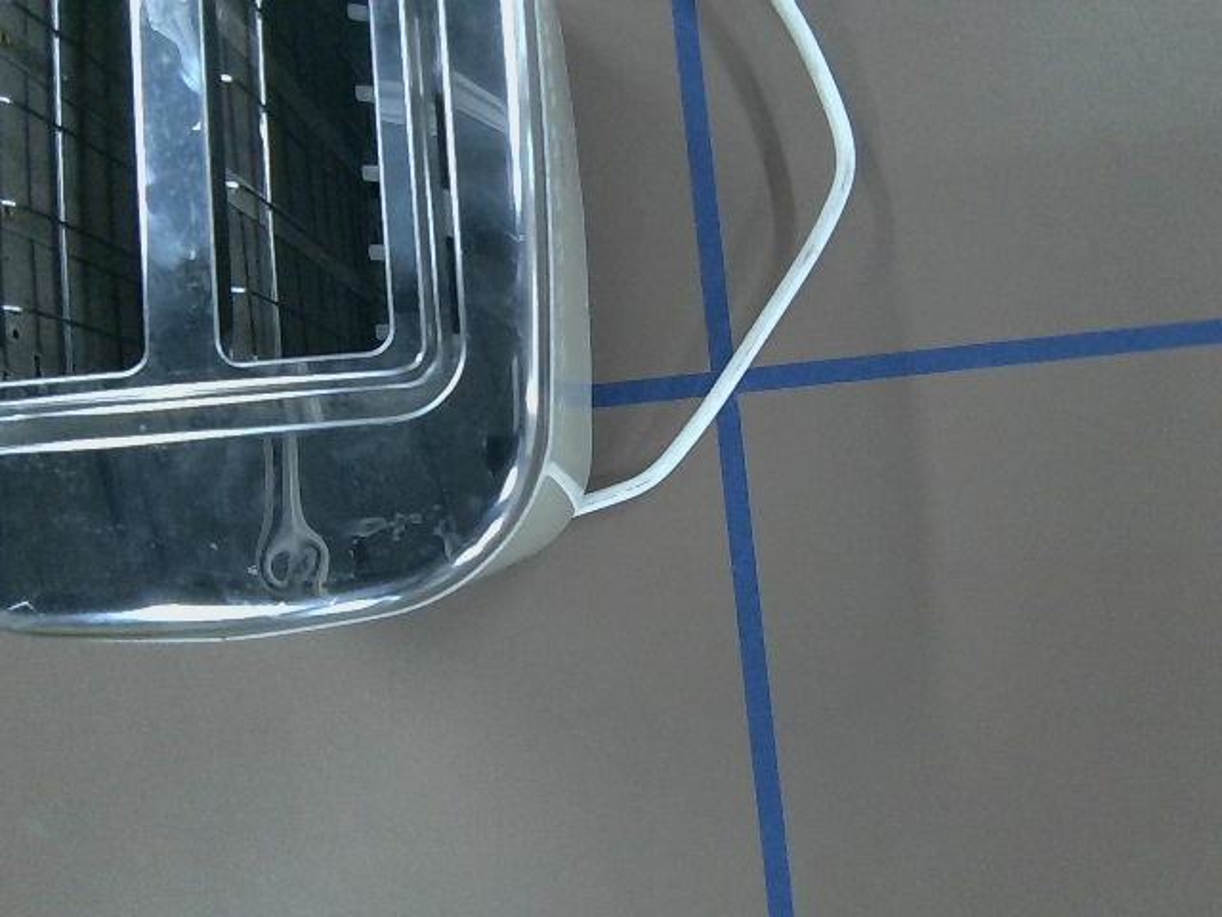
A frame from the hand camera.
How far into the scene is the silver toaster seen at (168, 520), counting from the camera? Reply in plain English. Maybe 18.4 cm.
